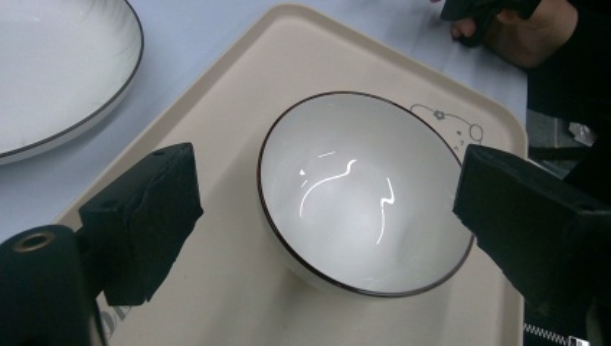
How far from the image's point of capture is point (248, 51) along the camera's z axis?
10.70 inches

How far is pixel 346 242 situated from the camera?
8.00 inches

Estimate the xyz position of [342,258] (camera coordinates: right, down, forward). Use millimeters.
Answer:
(23, 54, 198)

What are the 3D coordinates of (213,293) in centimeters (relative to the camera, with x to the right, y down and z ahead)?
(-5.1, 6.7, 17.4)

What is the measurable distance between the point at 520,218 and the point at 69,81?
26.8 centimetres

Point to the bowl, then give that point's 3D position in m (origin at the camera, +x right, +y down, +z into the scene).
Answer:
(363,191), at (0.039, 0.012, 0.208)

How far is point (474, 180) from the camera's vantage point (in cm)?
9.0

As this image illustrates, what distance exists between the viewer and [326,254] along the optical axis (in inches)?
7.81

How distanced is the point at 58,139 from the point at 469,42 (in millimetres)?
394

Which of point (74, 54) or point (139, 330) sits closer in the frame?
point (139, 330)

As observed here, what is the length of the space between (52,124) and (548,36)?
42.5 centimetres

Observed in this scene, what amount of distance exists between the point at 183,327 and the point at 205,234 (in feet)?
0.168

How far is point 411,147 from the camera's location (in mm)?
191

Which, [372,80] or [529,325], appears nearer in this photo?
[529,325]

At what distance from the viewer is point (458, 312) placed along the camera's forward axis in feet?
0.656

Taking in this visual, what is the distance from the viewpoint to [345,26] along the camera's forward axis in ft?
0.997

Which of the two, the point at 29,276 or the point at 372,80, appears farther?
the point at 372,80

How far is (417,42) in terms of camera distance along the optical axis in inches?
13.53
